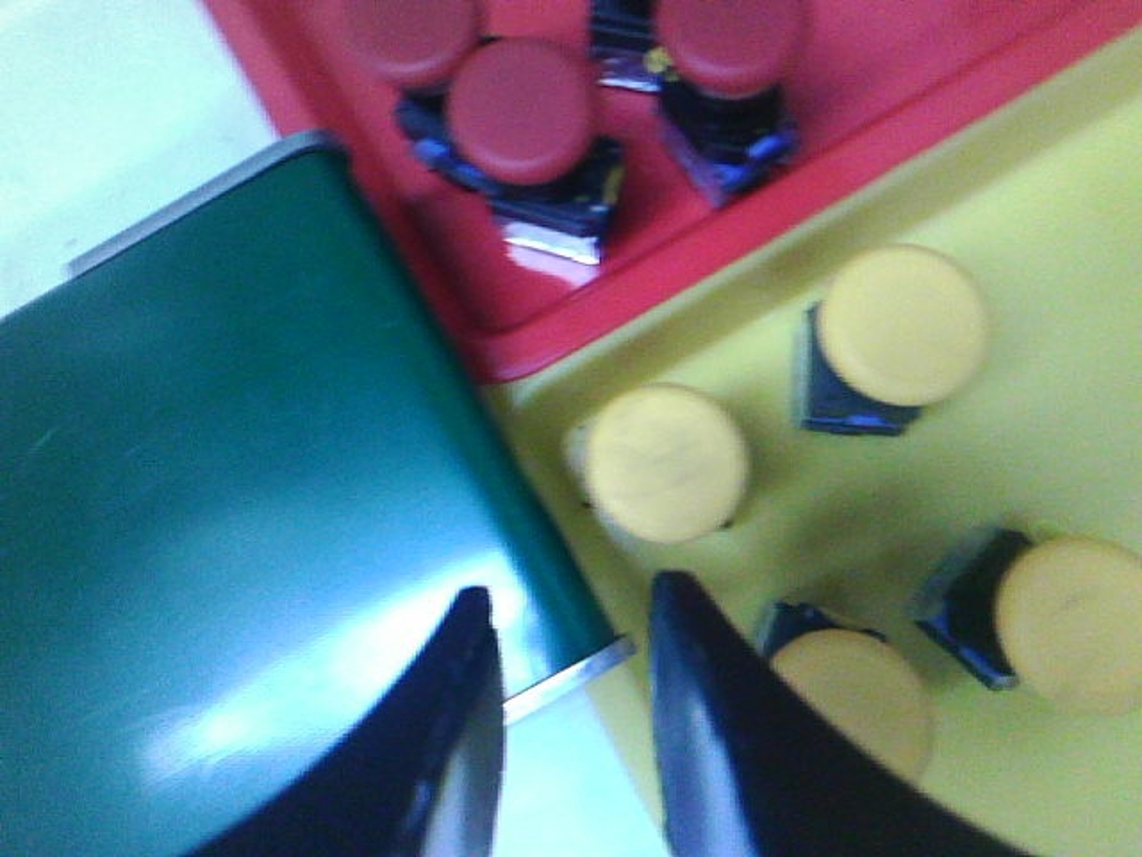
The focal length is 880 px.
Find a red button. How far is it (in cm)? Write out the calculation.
Pixel: (521, 99)
Edges: (446, 111), (595, 111)
Apparent size = 595 - 446 = 149 px
Physical size ≈ 3.8 cm
Distance = focal length × physical size / apparent size = 880 × 3.8 / 149 = 22.4 cm
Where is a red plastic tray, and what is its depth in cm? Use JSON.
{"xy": [894, 75], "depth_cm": 29.2}
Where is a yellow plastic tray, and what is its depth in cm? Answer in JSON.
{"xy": [1028, 197], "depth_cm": 28.5}
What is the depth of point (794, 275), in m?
0.281
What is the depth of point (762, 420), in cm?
28.2
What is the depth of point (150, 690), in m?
0.217
